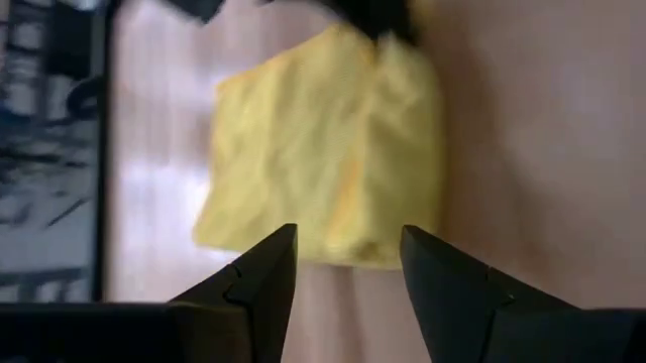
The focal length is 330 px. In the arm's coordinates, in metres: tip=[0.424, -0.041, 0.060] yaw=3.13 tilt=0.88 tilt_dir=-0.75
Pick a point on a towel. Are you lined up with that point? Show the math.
Towel: at (323, 151)
Spot straight below the gripper: (439, 243)
Error right in the picture ≈ -0.054 m
Error up in the picture ≈ 0.052 m
Picture right, in the arm's axes = (cos(yaw), sin(yaw)) = (cos(3.13), sin(3.13)) = (-1.000, 0.012)
Picture up, in the arm's axes = (-sin(yaw), cos(yaw)) = (-0.012, -1.000)
Move = error right · picture right + error up · picture up = -0.054 · (-1.000, 0.012) + 0.052 · (-0.012, -1.000) = (0.053, -0.053) m
Target = tip + move = (0.424, -0.041) + (0.053, -0.053) = (0.477, -0.094) m
Distance to move = √(0.053² + (-0.053)²) = 0.075 m
Lined up (within 0.02 m)? 0.075 ≥ 0.02, so no
